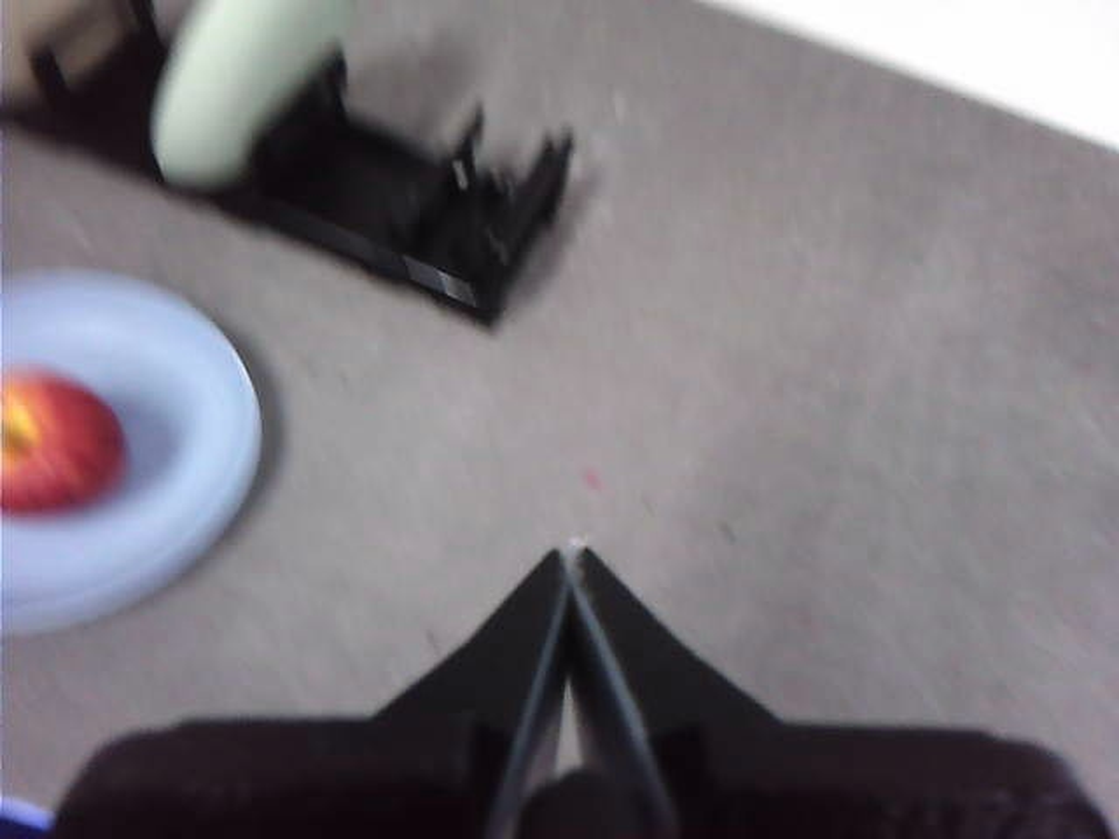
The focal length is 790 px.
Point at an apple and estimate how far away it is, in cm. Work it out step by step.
Position in the image: (63, 437)
Edge pixels: (62, 378), (62, 507)
Size in pixels = 507 − 378 = 129 px
Real size ≈ 6.1 cm
Distance from the camera = focal length × real size ÷ size in pixels = 790 × 6.1 ÷ 129 = 37.4 cm
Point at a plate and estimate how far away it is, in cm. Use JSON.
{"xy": [114, 332], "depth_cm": 45.4}
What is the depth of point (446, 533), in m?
0.452
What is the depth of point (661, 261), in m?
0.582
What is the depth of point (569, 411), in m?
0.506
